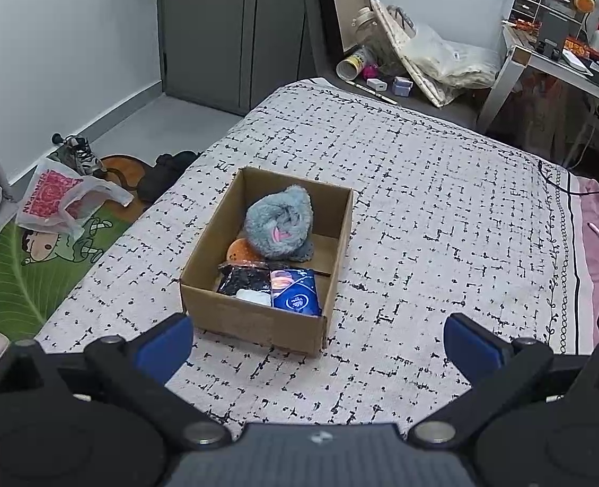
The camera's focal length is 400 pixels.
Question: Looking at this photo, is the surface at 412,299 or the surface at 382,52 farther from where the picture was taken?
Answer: the surface at 382,52

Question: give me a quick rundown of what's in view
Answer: An open box holding a fluffy grey item and a few packets sits on a white surface with a black speckled pattern. Two dark gripper arms with blue pads reach in from the bottom. Around the edges there's a plastic bag on a green mat, a grey cabinet and a table with clutter on it.

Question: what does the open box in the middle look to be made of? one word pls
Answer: Cardboard

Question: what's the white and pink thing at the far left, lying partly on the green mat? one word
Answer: Bag

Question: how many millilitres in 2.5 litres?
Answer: 2.5 litres is 2500 millilitres.

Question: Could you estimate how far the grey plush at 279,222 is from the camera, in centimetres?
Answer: approximately 45.6 centimeters

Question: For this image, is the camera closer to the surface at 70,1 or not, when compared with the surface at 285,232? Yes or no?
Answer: no

